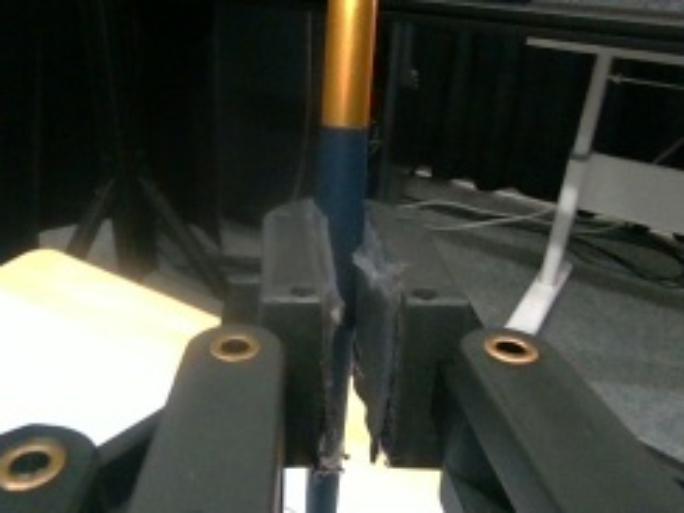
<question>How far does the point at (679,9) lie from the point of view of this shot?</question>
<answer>Around 1.06 m.</answer>
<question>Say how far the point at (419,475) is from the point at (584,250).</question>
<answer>Around 1.62 m.</answer>
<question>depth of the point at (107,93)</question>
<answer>Around 1.33 m.</answer>
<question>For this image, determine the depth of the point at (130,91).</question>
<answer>Around 1.36 m.</answer>
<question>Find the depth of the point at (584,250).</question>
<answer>Around 1.86 m.</answer>
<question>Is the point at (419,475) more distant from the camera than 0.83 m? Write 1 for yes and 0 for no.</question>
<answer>0</answer>
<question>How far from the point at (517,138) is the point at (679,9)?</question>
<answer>Around 0.94 m.</answer>
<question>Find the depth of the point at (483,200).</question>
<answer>Around 2.09 m.</answer>
